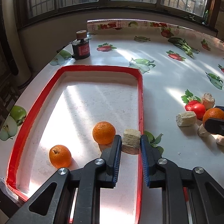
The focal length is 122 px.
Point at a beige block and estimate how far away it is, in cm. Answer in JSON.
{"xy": [131, 141], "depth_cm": 11.3}
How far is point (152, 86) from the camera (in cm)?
28.3
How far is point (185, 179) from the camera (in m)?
0.064
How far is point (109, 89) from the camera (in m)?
0.261
